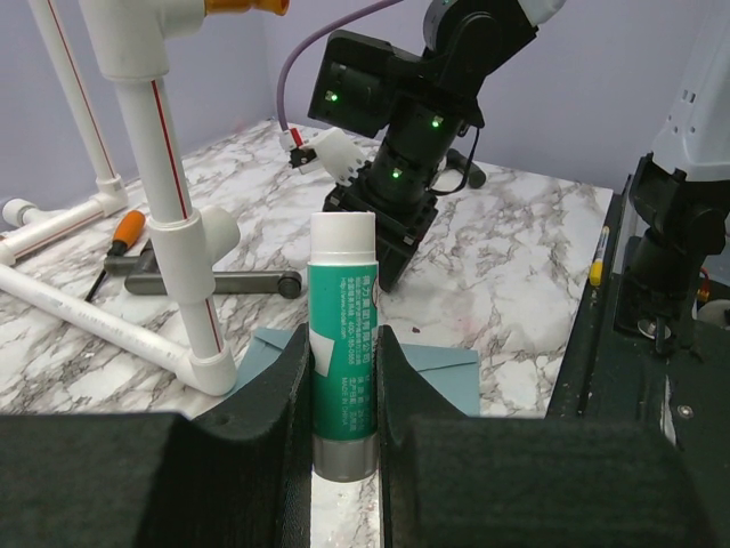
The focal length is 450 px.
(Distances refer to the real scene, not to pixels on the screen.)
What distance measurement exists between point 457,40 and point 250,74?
0.74 metres

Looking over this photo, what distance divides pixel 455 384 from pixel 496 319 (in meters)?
0.11

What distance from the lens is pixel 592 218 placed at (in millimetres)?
644

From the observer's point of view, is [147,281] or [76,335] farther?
[147,281]

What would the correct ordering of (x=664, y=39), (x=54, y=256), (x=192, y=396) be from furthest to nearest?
(x=664, y=39)
(x=54, y=256)
(x=192, y=396)

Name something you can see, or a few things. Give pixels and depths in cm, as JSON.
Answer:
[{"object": "green glue stick", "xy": [343, 344], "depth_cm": 11.7}]

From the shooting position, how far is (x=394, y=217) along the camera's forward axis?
419 mm

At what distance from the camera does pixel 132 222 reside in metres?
0.59

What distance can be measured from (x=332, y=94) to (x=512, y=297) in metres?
0.29

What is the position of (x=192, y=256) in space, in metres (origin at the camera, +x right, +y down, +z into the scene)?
(-0.117, -0.015, 0.295)

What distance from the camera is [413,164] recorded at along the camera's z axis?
390 mm

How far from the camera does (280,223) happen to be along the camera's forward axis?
0.63m

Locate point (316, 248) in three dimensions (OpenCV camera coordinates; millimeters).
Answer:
(-14, -8, 117)

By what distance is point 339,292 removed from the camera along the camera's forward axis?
0.377 feet

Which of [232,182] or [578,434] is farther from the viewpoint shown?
[232,182]

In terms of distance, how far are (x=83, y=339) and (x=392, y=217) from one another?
0.33 meters

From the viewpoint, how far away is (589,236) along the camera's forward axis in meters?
0.60

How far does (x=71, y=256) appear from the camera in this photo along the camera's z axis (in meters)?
0.56
